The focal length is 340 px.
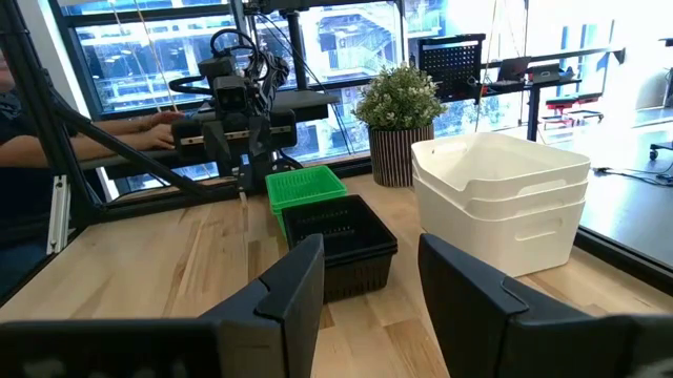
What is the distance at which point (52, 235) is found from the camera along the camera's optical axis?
606mm

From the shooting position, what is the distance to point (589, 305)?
34.3cm

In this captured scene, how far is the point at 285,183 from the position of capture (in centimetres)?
65.0

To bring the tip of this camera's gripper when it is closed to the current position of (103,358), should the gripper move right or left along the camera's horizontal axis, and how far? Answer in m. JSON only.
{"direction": "left", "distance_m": 0.036}

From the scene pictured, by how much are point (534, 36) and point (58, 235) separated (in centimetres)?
358.1

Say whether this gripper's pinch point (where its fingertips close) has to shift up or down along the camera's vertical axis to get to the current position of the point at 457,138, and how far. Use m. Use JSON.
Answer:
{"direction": "up", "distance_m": 0.099}

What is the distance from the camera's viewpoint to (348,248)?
481mm

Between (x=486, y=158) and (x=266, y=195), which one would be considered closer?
(x=486, y=158)

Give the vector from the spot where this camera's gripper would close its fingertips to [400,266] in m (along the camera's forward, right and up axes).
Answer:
(0.328, 0.063, -0.079)

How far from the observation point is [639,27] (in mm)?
3061

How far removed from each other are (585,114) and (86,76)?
173.56 inches

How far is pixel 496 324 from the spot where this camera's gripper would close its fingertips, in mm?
50

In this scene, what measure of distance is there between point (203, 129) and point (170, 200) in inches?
11.60

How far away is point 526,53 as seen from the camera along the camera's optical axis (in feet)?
9.948

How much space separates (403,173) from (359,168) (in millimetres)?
144

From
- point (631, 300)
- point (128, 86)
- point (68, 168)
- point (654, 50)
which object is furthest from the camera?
point (654, 50)

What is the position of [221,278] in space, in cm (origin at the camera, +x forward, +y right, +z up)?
(44.6, -15.9, -11.6)

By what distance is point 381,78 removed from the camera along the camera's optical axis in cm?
66.3

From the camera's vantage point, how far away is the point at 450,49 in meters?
2.443

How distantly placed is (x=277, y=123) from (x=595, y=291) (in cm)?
48.4

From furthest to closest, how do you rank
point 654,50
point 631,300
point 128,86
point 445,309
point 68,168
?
1. point 654,50
2. point 128,86
3. point 68,168
4. point 631,300
5. point 445,309

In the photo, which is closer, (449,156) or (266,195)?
(449,156)

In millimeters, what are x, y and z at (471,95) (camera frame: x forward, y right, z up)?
(2606, 984, 729)

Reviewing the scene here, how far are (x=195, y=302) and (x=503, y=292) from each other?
1.345 ft

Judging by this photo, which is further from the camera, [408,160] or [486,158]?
[408,160]

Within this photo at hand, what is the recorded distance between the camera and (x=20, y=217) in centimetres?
72.4

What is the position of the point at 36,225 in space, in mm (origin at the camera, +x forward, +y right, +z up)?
(684, -621, -71)
